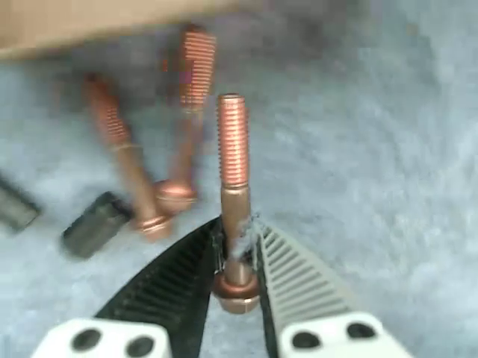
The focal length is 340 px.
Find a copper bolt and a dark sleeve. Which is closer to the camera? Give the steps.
Copper bolt: pixel (232, 149), depth ~ 10.9 cm
Dark sleeve: pixel (97, 223), depth ~ 15.1 cm
Comparison: 10.9 < 15.1
Closer: copper bolt
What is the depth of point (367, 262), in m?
0.171
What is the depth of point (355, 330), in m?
0.076
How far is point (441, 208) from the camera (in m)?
0.157
